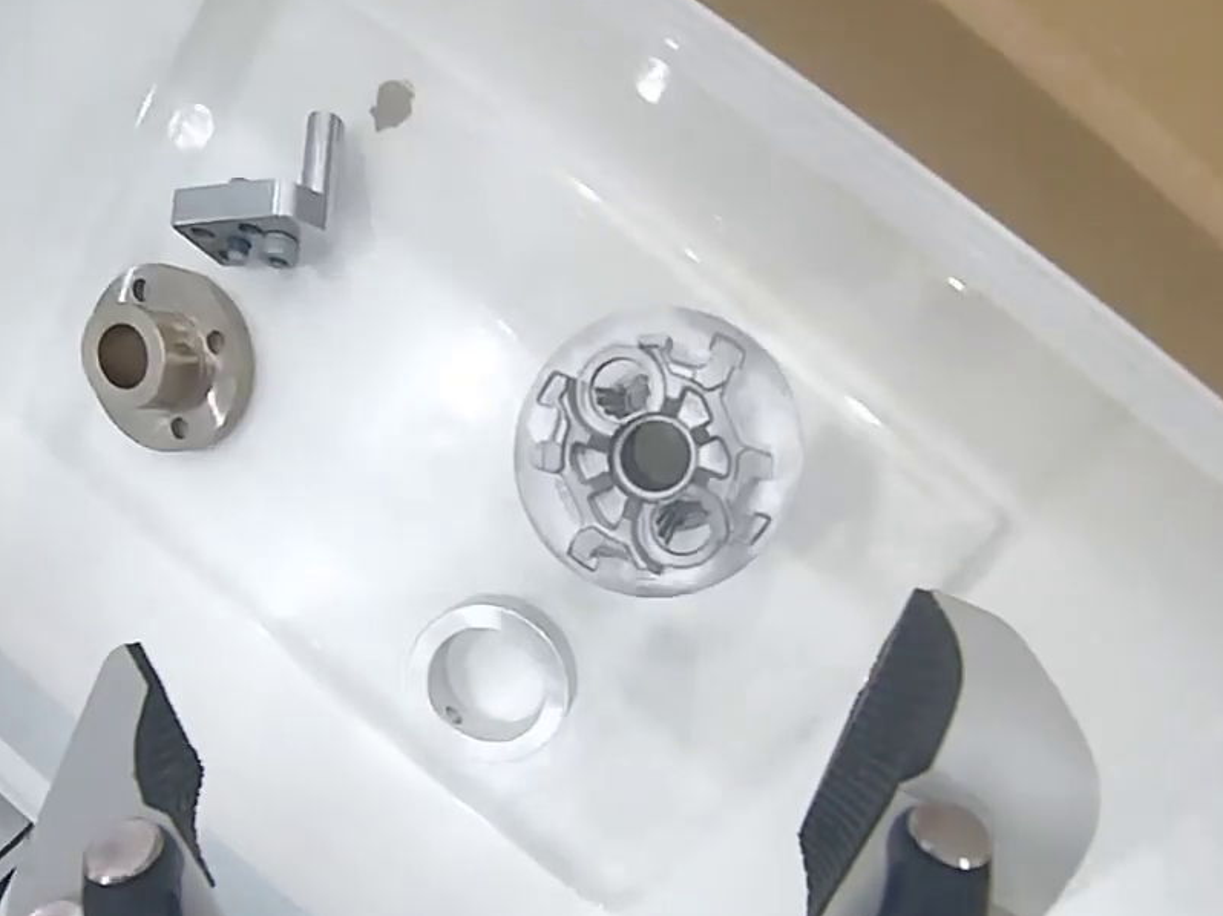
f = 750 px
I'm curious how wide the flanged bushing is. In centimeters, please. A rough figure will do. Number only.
5
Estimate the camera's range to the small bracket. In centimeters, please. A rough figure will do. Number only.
19
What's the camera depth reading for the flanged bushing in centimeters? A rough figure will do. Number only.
22
